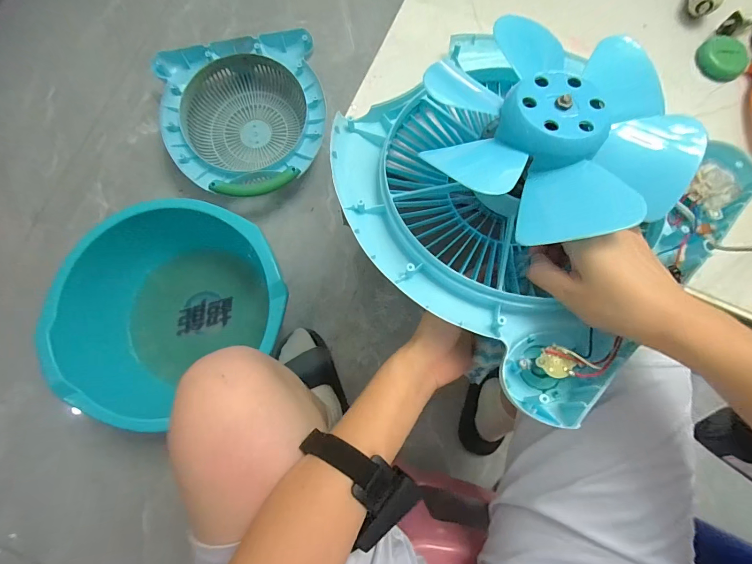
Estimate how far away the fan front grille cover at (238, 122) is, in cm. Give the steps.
Endpoints: (158, 113), (325, 113)
Actual size: about 39.1 cm
Apparent size = 325 - 158 = 167 px
Focal length: about 360 px
Distance from the camera = focal length * actual size / apparent size = 360 * 39.1 / 167 = 84.3 cm
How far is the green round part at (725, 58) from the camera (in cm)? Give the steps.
Endpoints: (694, 58), (750, 58)
Actual size: about 6.9 cm
Apparent size = 750 - 694 = 56 px
Distance from the camera = focal length * actual size / apparent size = 360 * 6.9 / 56 = 44.4 cm
